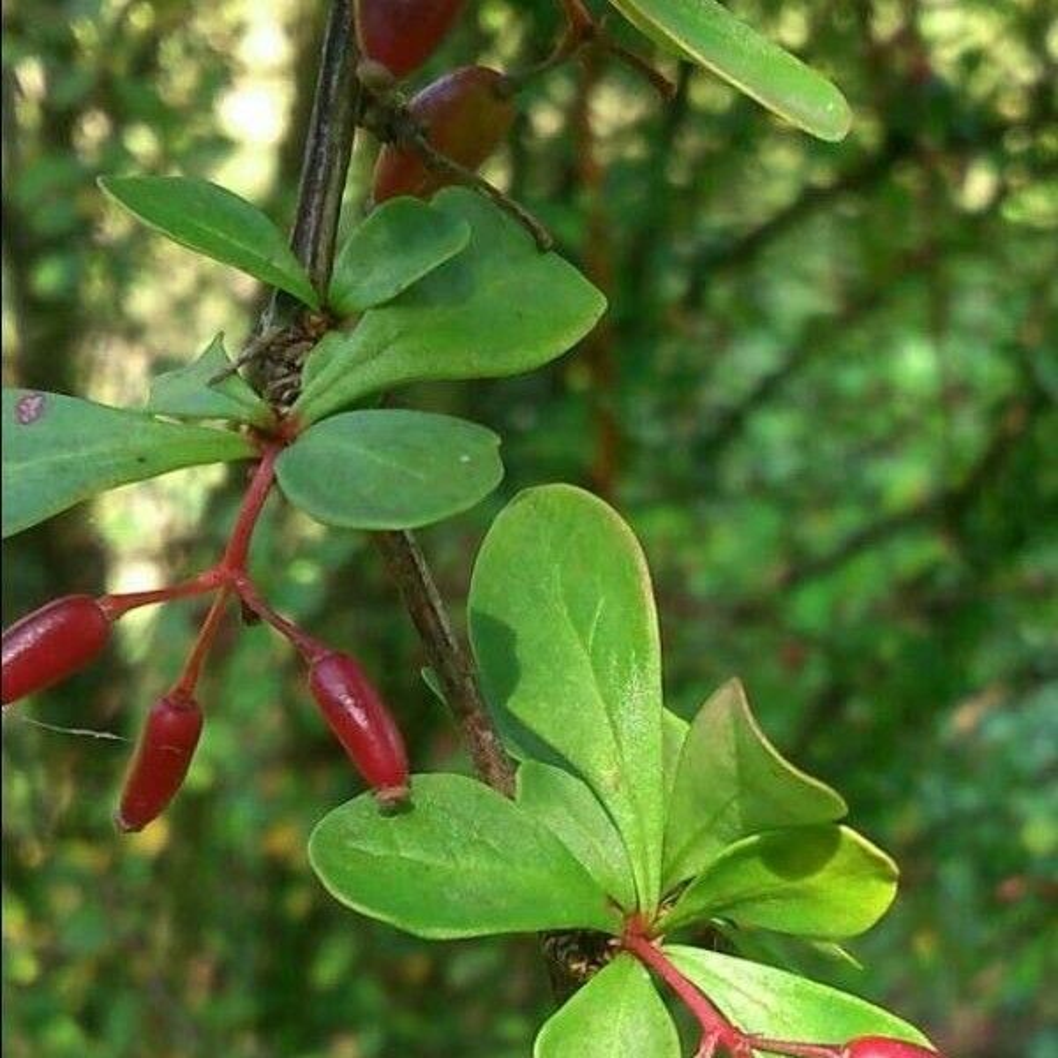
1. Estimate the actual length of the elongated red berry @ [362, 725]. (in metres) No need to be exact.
Around 0.01m
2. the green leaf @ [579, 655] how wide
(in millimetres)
Around 13mm
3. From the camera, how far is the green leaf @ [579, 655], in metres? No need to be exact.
Around 0.21m
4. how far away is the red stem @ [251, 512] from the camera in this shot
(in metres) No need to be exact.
Around 0.19m
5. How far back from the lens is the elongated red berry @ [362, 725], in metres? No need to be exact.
Around 0.19m
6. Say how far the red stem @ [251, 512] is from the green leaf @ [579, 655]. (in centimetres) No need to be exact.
Around 3cm
